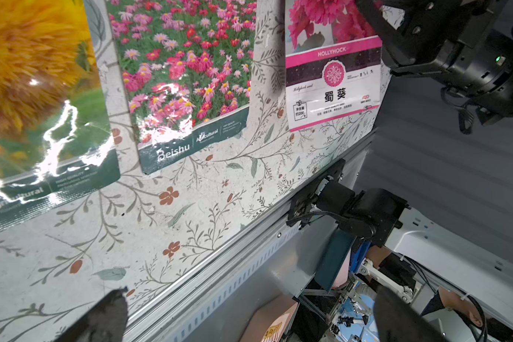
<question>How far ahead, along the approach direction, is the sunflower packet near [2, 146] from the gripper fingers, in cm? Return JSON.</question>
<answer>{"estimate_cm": 4.6}</answer>
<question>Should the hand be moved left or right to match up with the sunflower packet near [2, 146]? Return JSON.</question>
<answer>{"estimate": "left"}</answer>
